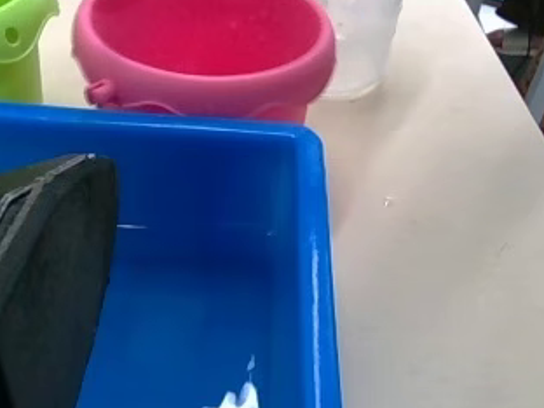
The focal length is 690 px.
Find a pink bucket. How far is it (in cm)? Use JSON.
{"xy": [225, 40], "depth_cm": 36.6}
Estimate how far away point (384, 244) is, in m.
0.35
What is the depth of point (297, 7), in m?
0.34
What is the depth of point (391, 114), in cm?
44.8
